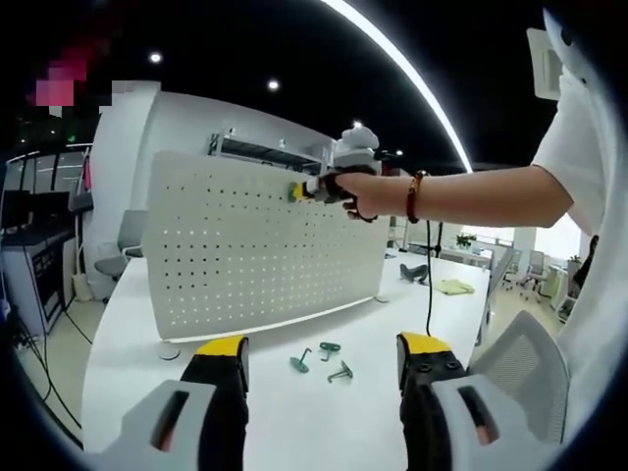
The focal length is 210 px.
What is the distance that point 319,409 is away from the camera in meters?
0.24

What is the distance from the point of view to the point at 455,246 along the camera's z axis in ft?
10.82

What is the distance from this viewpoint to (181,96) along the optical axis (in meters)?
1.82

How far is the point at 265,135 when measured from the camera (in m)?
2.81

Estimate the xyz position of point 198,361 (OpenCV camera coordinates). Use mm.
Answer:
(-55, 56, 71)

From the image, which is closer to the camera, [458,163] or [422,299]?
[422,299]

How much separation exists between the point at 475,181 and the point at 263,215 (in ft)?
1.24

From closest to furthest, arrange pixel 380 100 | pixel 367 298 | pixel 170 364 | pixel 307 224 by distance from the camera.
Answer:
pixel 170 364, pixel 307 224, pixel 367 298, pixel 380 100

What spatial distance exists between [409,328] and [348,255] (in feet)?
0.93

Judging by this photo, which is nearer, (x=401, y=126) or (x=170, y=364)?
(x=170, y=364)

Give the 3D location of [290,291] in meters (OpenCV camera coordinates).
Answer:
(-0.069, 0.127, 0.494)

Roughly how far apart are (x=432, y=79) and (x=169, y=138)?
11.355 ft

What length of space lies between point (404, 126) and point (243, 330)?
4.10 meters

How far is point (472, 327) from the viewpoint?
0.49 m

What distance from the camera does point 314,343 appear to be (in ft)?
1.40

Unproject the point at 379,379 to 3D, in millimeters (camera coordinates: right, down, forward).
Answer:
(112, 261, 314)

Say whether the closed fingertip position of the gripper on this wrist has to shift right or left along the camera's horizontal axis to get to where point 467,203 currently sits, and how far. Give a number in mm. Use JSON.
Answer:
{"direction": "right", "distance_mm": 176}

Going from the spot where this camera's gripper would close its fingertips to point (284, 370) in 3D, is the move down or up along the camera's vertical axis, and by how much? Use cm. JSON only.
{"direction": "down", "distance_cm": 19.0}

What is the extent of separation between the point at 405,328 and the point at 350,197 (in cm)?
40.7

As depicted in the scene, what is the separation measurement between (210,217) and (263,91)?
3.05 meters

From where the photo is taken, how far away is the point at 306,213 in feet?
1.59

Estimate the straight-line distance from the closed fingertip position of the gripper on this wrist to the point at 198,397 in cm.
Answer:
8.7

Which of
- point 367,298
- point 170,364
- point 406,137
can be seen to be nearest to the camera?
point 170,364

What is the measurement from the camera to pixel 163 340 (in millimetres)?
306

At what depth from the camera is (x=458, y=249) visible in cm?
309.8

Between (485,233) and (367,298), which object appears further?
(485,233)

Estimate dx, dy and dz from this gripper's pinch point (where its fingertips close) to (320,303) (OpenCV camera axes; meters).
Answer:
(0.006, 0.129, 0.443)
